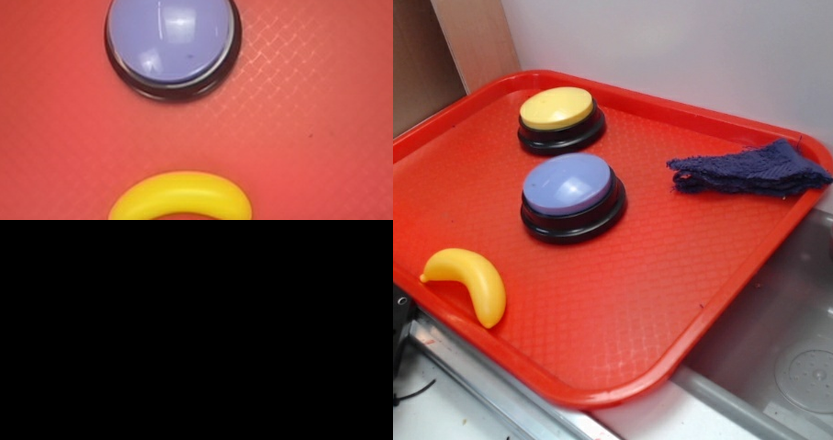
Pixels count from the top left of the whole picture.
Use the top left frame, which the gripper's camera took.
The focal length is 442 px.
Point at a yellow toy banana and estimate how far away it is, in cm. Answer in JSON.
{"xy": [178, 201], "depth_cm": 25.9}
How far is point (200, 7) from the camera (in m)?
0.255
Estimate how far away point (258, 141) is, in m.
0.283
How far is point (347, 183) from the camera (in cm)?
28.2
